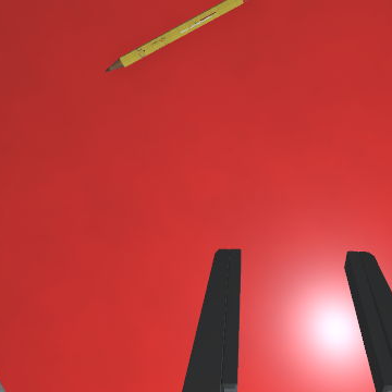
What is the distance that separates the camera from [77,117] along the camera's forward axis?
0.364 m

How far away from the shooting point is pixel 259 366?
13.96 inches

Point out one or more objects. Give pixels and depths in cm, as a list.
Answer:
- pencil (175, 33): 34.1 cm

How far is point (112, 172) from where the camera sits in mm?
362

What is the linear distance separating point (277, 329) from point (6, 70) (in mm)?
300

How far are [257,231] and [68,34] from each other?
21.6 cm

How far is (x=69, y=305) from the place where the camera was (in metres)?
0.373

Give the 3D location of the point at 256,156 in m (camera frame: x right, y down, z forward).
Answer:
(0.048, -0.032, 0.346)

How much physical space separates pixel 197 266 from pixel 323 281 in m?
0.103

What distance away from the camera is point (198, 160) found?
35.2 centimetres

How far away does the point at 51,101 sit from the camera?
0.366 metres

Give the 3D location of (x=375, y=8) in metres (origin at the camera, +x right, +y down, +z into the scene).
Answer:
(0.140, -0.148, 0.327)

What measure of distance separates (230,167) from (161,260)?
0.094 meters

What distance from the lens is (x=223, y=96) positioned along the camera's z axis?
0.347m

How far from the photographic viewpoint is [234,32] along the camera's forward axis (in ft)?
1.126
